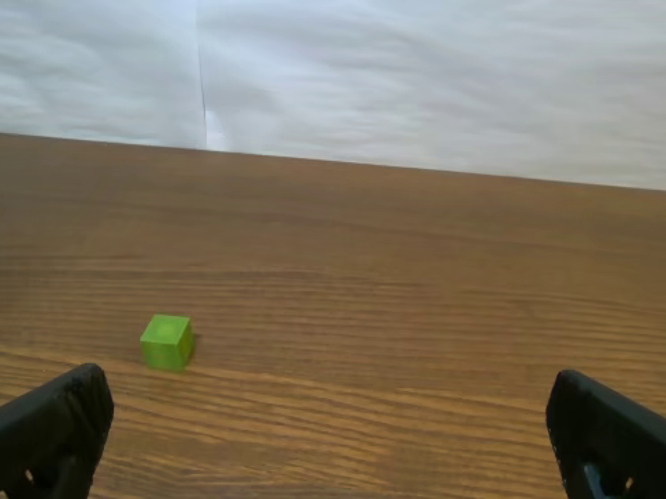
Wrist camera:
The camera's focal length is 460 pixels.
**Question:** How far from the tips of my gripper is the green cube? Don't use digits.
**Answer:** twenty-four centimetres

